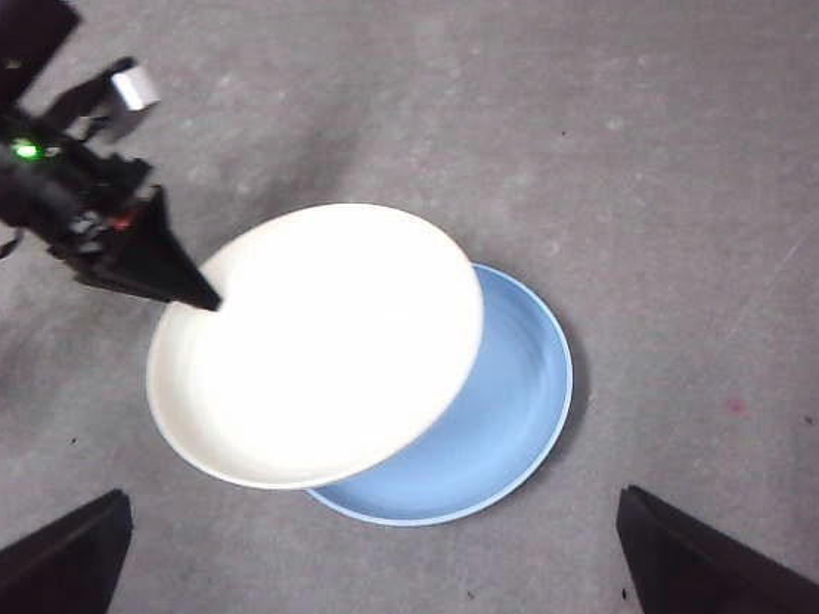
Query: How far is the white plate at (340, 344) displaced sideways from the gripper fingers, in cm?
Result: 2 centimetres to the left
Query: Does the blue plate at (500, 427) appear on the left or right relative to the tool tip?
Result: right
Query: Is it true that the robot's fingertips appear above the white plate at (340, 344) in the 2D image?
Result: no
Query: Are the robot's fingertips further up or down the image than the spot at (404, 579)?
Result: up
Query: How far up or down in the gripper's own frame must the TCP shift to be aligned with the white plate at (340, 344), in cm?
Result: 7 centimetres down
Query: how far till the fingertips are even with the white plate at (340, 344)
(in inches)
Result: 10 inches
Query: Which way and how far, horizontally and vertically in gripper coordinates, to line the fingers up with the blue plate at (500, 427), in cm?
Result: 8 centimetres to the right, 13 centimetres down
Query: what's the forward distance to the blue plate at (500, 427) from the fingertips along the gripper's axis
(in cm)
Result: 27 centimetres
